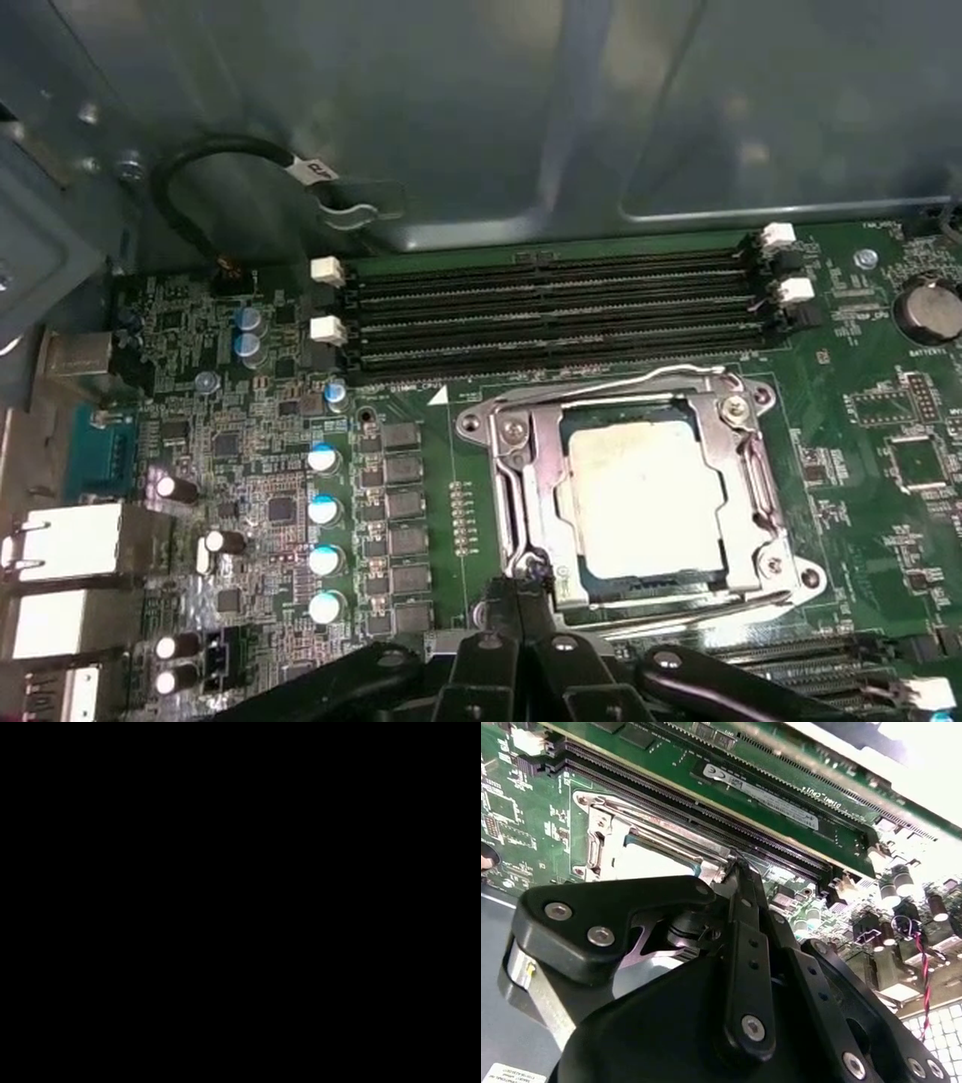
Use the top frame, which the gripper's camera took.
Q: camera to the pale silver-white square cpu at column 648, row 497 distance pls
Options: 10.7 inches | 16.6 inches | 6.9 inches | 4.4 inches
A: 6.9 inches
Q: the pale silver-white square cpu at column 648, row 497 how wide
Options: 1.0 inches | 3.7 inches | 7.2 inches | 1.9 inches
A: 1.9 inches
